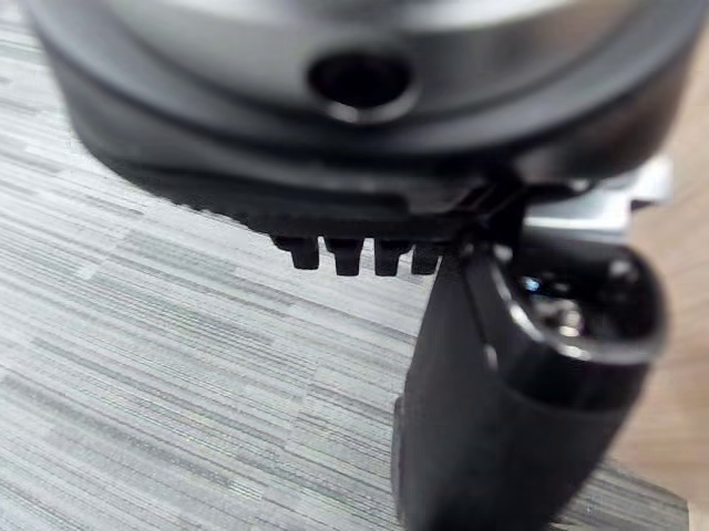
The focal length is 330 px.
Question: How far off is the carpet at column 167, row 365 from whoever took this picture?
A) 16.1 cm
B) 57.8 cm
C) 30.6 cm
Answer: B

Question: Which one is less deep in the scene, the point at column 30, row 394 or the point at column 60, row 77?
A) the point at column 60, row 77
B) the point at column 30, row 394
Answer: A

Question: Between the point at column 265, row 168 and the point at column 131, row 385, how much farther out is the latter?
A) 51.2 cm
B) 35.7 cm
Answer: A

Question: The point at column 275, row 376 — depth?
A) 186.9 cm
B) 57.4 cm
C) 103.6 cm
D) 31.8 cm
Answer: B

